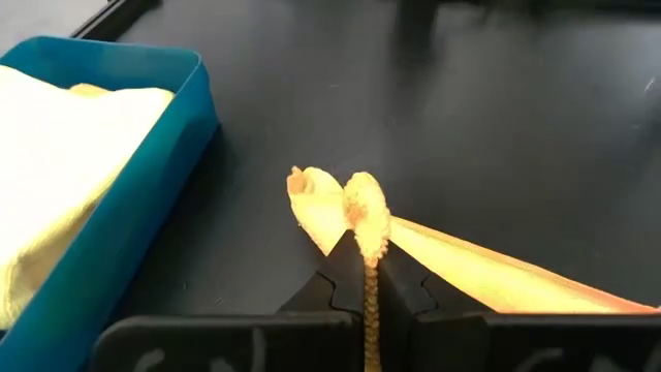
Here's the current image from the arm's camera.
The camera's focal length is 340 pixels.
> How big is the depth gap between the point at (409, 43) and the point at (594, 100)?
a. 3 centimetres
b. 7 centimetres
c. 4 centimetres
b.
> How big is the depth gap between the point at (225, 103) and the point at (58, 154)?
a. 11 centimetres
b. 16 centimetres
a.
> Report the depth value at the point at (144, 290).
a. 24 centimetres
b. 40 centimetres
a.
